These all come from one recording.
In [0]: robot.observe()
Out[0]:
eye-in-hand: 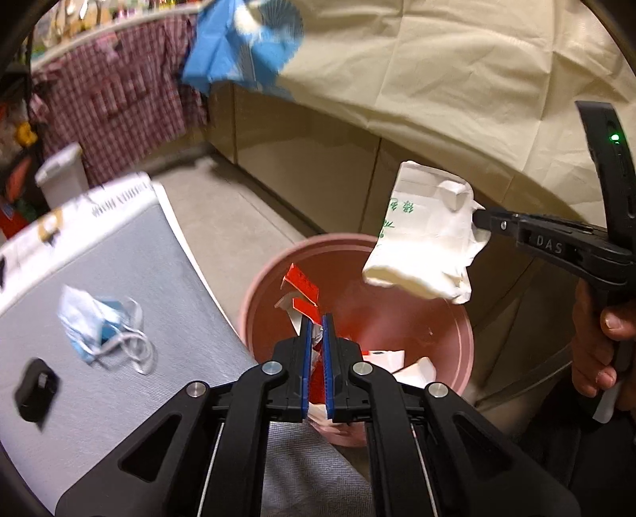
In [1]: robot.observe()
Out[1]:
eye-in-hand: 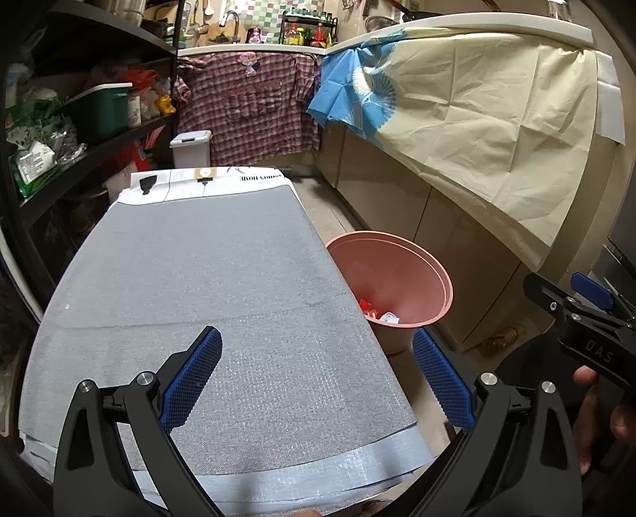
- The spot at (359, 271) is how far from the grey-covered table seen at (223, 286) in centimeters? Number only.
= 33.2
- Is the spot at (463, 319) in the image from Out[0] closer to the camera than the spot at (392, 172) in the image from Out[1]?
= Yep
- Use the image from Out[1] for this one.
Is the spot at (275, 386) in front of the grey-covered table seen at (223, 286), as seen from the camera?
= Yep
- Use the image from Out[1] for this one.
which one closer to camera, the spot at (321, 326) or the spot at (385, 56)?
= spot at (321, 326)
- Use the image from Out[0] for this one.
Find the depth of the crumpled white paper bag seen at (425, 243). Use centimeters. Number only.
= 20.1
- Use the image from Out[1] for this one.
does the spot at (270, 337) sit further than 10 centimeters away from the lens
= Yep
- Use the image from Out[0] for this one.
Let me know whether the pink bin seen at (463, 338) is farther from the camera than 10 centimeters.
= Yep
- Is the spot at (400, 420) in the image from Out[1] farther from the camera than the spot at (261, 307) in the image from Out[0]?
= Nope
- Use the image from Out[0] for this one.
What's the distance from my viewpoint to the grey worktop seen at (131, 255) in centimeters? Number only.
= 21.0
